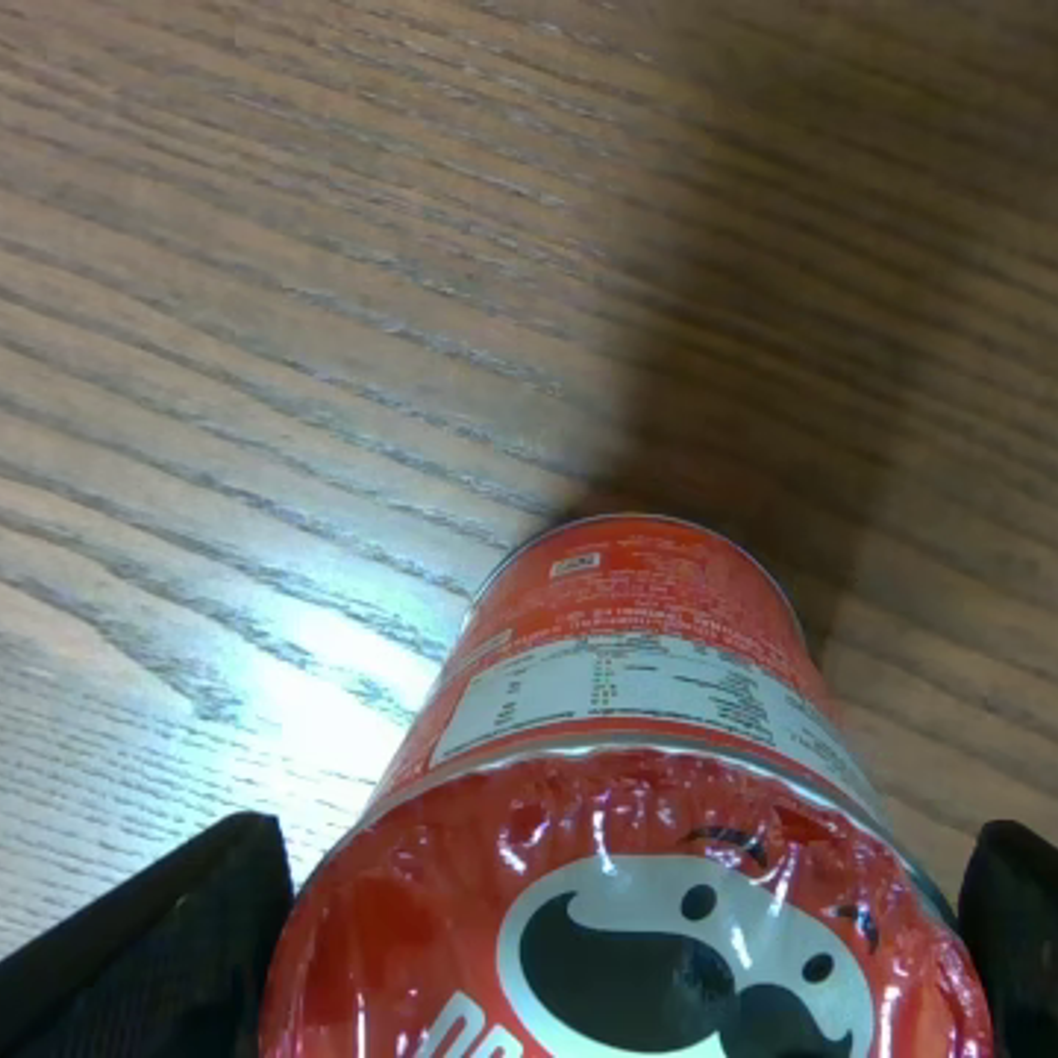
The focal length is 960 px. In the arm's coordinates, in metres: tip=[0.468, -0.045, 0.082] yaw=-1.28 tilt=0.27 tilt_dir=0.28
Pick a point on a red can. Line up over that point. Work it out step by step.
Red can: pixel (621, 886)
Going straight down, the gripper lands at: (608, 867)
Gap right in the image ≈ 0.002 m
Gap up in the image ≈ 0.003 m
Image right, in the arm's axes = (cos(yaw), sin(yaw)) = (cos(-1.28), sin(-1.28)) = (0.287, -0.958)
Image up, in the arm's axes = (-sin(yaw), cos(yaw)) = (0.958, 0.287)
Move = gap right · image right + gap up · image up = 0.002 · (0.287, -0.958) + 0.003 · (0.958, 0.287) = (0.003, -0.001) m
Target = tip + move = (0.468, -0.045) + (0.003, -0.001) = (0.471, -0.046) m
Distance to move = √(0.003² + (-0.001)²) = 0.003 m
Already lined up (within 0.02 m)? 0.003 < 0.02, so yes
